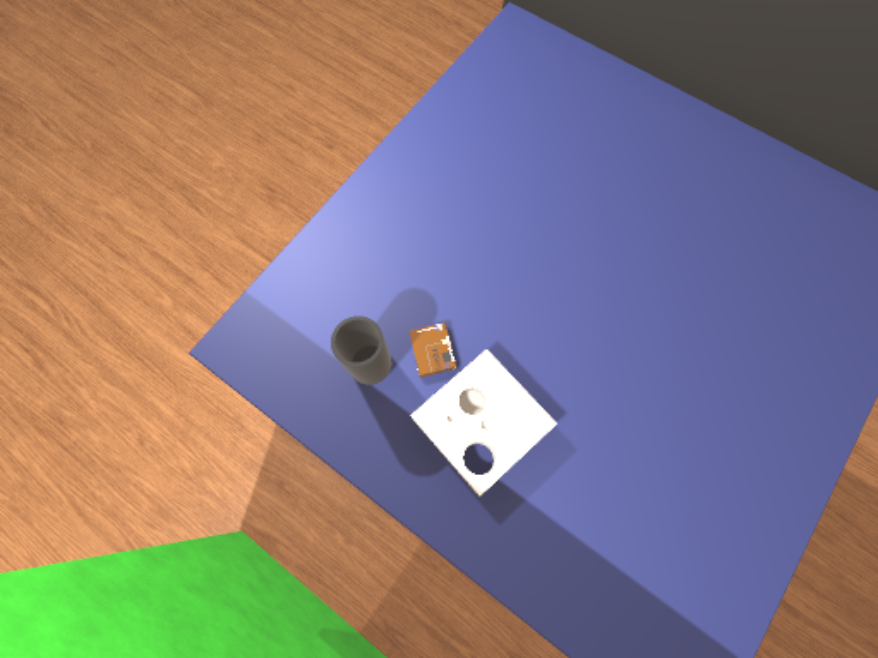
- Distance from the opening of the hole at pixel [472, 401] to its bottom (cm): 2.0
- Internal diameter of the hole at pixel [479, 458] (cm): 3.6
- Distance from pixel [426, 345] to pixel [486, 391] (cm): 9.4
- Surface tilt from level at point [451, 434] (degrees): 0
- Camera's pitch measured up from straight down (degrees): 18
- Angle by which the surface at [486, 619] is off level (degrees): 0
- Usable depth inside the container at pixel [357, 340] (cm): 9.3
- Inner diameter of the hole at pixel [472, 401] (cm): 3.2
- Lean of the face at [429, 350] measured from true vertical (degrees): 90
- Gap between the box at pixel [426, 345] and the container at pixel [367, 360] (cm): 2.9
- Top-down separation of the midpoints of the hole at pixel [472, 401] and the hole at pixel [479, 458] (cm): 6.4
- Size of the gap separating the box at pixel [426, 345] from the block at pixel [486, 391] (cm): 1.0
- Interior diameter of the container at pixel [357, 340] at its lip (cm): 4.7
